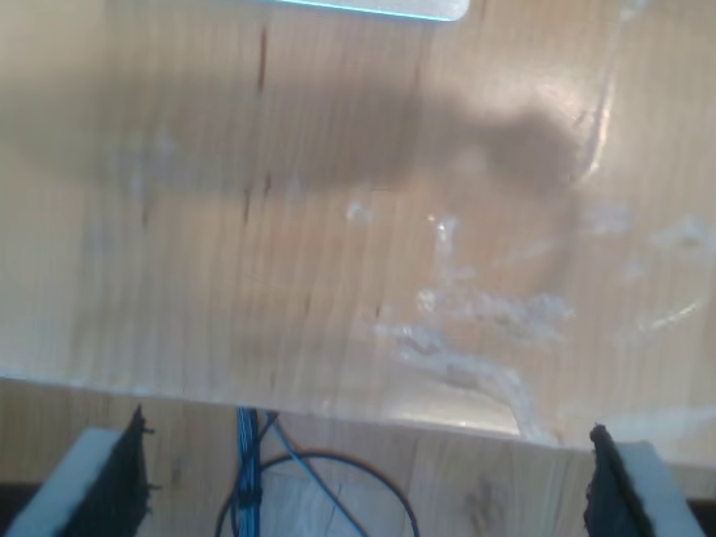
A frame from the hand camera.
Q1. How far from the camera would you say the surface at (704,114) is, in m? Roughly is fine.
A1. 0.21 metres

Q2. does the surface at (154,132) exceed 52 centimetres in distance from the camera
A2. No

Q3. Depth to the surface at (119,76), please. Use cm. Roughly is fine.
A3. 21 centimetres

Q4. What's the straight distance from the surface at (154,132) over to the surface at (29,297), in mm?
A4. 58 millimetres

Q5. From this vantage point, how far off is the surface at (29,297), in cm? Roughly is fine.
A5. 22 centimetres

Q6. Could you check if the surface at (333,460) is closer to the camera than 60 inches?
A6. Yes

